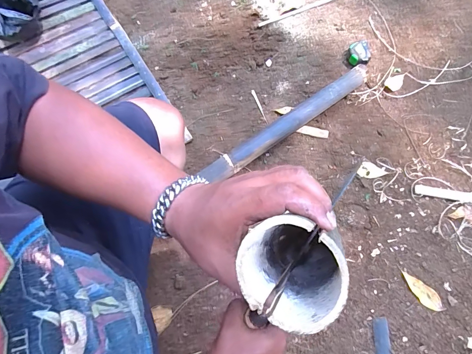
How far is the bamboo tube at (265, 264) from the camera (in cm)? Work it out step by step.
Edge pixels: (292, 214), (292, 333)
True size ≈ 11.5 cm
Apparent size = 333 − 214 = 119 px
Focal length ≈ 310 px
Depth = focal length × true size ÷ apparent size = 310 × 11.5 ÷ 119 = 30.0 cm
